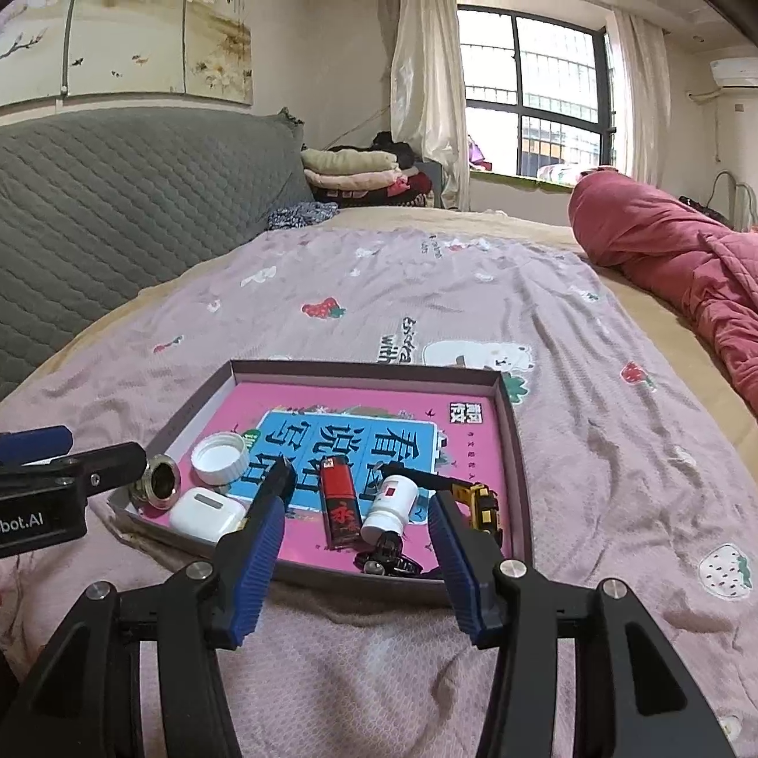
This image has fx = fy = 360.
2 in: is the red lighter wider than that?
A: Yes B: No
B
